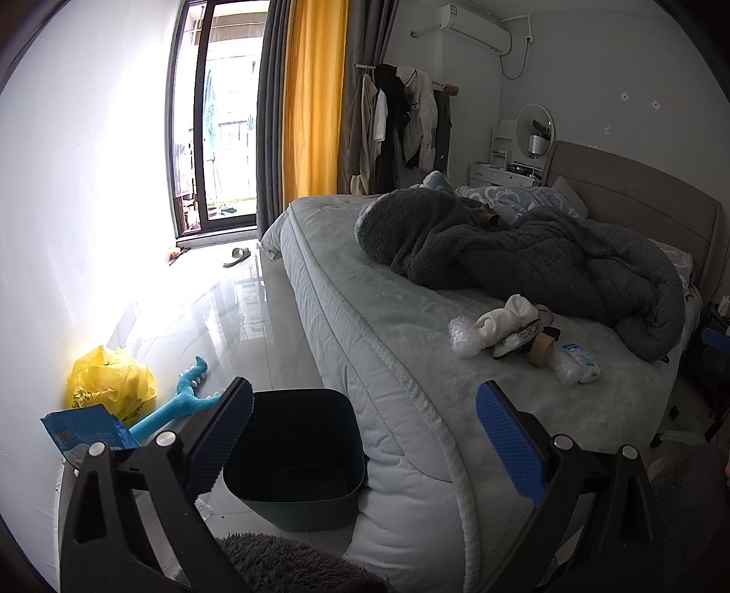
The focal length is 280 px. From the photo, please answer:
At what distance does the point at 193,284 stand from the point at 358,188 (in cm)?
129.5

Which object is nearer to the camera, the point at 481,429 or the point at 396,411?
the point at 481,429

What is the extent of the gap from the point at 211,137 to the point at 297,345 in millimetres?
1935

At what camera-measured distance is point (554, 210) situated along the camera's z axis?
2.015 feet

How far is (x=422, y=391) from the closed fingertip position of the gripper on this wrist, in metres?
0.198

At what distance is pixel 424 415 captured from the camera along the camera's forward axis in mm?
278

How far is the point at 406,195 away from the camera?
0.538 metres

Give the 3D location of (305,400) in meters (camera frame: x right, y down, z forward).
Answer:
(-0.107, 0.184, 0.496)

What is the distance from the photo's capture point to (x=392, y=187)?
198.8 centimetres

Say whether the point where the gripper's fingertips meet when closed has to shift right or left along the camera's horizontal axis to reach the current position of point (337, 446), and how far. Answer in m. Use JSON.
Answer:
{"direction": "left", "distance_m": 0.056}

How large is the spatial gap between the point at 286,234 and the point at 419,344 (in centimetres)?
94.7

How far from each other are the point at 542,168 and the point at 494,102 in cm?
92.0

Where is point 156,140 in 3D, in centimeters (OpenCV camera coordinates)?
(-147.6, -115.8, 133.6)

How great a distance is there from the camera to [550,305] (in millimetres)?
474

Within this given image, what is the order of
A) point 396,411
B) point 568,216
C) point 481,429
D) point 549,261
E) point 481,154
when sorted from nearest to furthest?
point 481,429 → point 396,411 → point 549,261 → point 568,216 → point 481,154

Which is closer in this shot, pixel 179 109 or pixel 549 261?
pixel 549 261

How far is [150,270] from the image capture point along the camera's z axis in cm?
137.0

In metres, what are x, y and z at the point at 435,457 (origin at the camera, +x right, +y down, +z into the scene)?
(0.074, 0.158, 0.249)

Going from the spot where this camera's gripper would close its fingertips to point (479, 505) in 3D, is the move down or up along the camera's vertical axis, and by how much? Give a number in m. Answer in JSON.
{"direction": "down", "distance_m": 0.149}

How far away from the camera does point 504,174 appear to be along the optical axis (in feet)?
6.703

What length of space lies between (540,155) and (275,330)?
2437mm

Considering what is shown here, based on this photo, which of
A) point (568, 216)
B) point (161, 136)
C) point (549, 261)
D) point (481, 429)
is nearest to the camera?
point (481, 429)

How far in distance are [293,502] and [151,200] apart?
6.455 ft

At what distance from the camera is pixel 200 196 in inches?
75.65

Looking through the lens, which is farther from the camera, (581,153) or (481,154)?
(481,154)

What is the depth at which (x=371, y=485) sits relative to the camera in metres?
0.331

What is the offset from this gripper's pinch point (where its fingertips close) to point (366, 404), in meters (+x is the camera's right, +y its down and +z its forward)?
(0.005, 0.110, 0.248)
